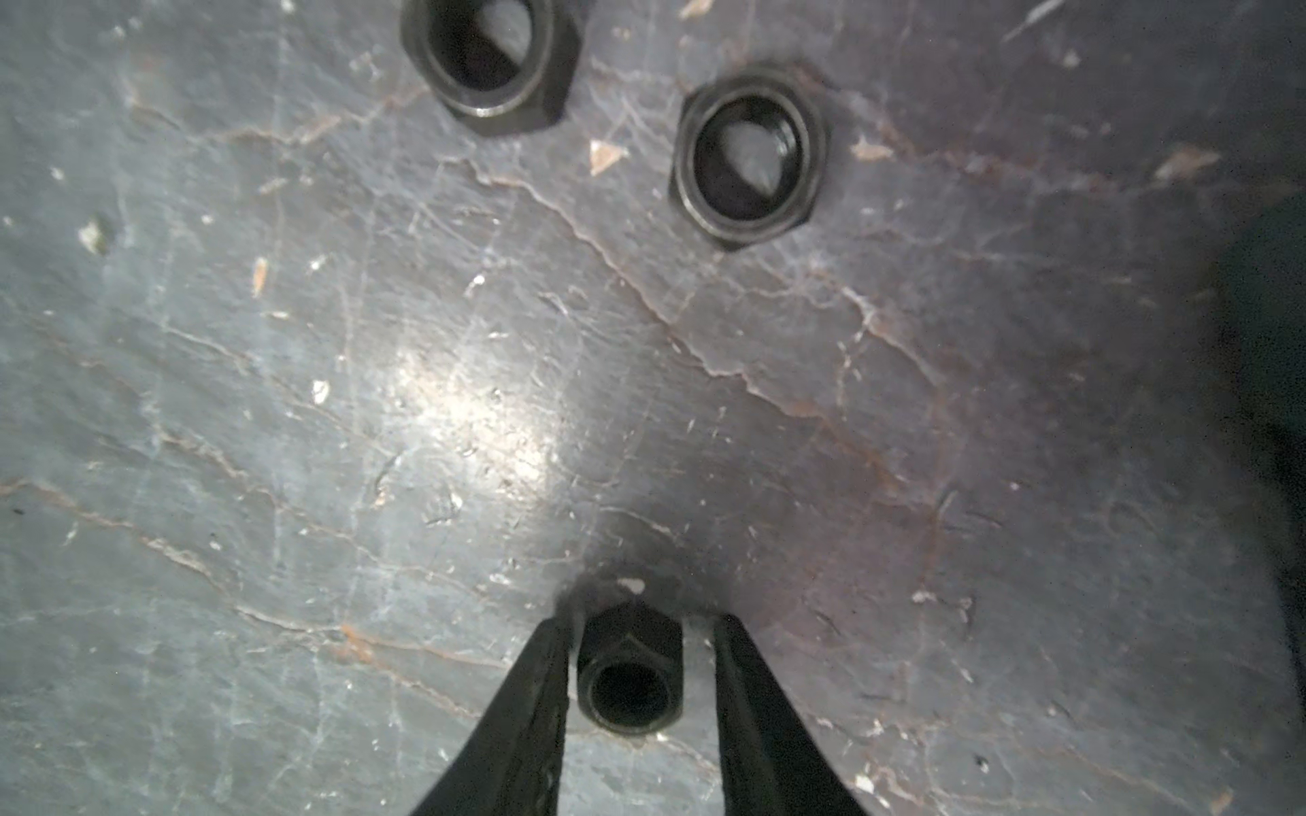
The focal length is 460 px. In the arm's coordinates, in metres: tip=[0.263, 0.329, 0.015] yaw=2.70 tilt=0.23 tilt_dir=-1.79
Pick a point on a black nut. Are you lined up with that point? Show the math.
Black nut: pixel (629, 679)
Where the gripper would land: (645, 655)
Offset right in the image: about -0.002 m
Offset up in the image: about -0.002 m
Image right, in the arm's axes = (cos(yaw), sin(yaw)) = (cos(2.70), sin(2.70)) = (-0.904, 0.427)
Image up, in the arm's axes = (-sin(yaw), cos(yaw)) = (-0.427, -0.904)
Move = offset right * image right + offset up * image up = -0.002 * (-0.904, 0.427) + (-0.002) * (-0.427, -0.904) = (0.003, 0.001) m
Target = tip + move = (0.263, 0.329) + (0.003, 0.001) = (0.266, 0.330) m
Length of the move = sqrt(0.003^2 + 0.001^2) = 0.003 m
Lined up (within 0.02 m)? 0.003 < 0.02, so yes
